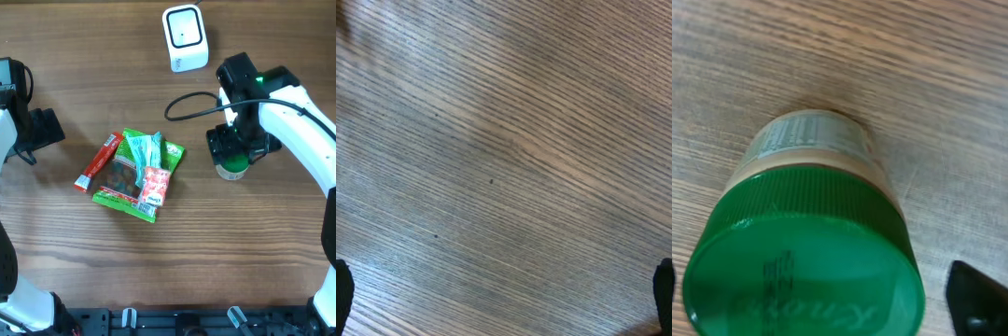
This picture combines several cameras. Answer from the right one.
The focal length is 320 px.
### To get the tool pointing straight at the green-lidded jar near (805, 227), which way do I go and by how much? Roughly is fine. Write numbers in words.
one millimetre to the left, twenty-five millimetres up

